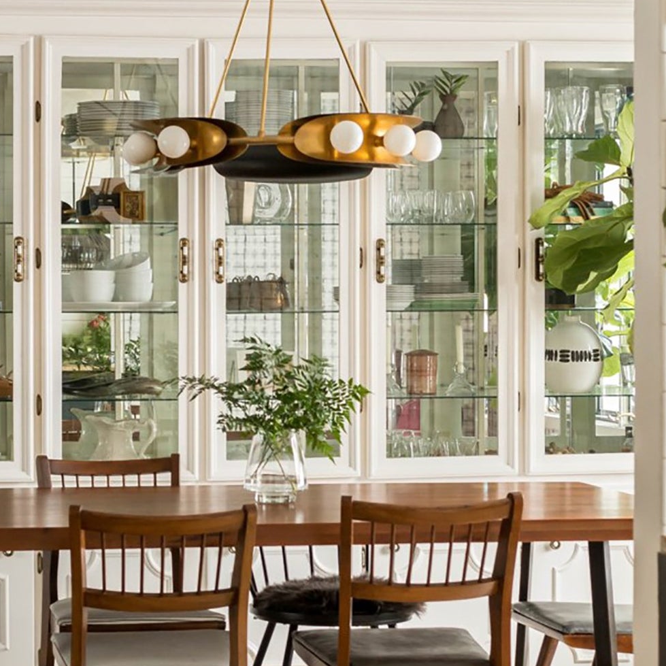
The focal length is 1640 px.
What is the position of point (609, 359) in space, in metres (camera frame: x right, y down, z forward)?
(0.97, 0.09, 5.75)

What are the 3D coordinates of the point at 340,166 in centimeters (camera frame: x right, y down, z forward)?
(2, -46, 459)

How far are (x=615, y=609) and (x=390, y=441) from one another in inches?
60.1

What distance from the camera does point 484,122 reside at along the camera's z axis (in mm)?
5727

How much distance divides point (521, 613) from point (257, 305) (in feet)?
5.56

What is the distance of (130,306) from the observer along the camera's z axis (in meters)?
5.63

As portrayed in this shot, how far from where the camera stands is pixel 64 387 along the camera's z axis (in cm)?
560

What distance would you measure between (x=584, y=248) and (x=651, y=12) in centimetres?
278

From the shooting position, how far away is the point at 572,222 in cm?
570

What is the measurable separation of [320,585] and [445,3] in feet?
6.84

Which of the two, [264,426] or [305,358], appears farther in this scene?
[305,358]

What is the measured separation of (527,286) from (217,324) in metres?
1.08

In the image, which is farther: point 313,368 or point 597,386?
point 597,386

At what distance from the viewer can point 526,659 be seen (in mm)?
5498

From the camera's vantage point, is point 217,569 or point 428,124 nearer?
point 217,569

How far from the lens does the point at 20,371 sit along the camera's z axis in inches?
218

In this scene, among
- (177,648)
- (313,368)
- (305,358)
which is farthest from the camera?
(305,358)

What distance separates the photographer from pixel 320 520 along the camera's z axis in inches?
161

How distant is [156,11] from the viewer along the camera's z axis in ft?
18.3

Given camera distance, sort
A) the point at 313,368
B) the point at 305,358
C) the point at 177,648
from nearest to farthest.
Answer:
the point at 177,648
the point at 313,368
the point at 305,358

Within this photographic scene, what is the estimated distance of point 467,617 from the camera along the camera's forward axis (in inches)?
221

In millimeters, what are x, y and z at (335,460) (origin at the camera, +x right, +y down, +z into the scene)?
(7, 439, 5623)

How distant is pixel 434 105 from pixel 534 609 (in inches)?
79.2
